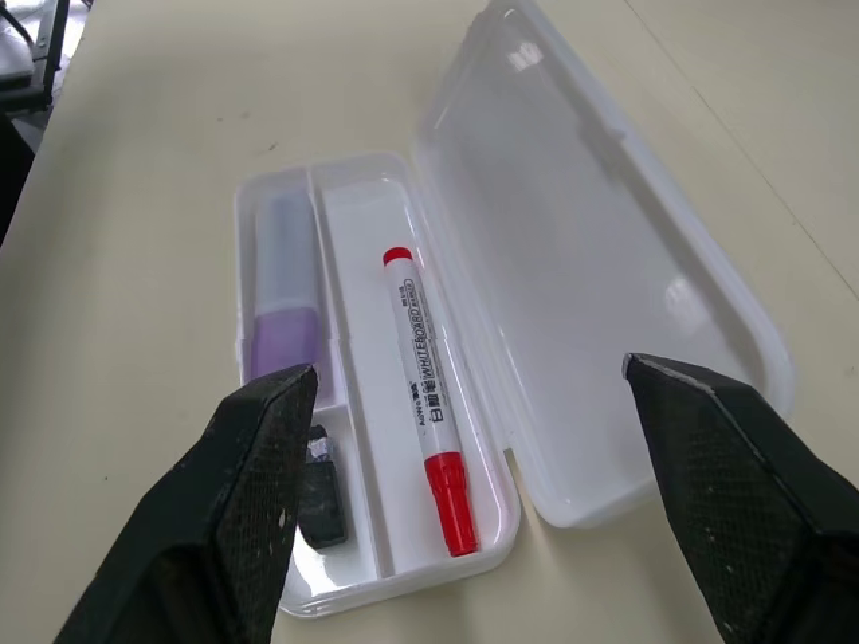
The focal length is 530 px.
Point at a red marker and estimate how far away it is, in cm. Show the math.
Location: (427, 392)
Edges: (412, 405), (447, 397)
Span in pixels = √((447 − 412)² + (405 − 397)²) = 36 px
True span ≈ 1.4 cm
Distance from the camera = focal length × true span ÷ span in pixels = 530 × 1.4 ÷ 36 = 20.6 cm
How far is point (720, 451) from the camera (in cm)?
7.2
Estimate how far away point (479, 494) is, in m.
0.19
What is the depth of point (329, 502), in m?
0.17
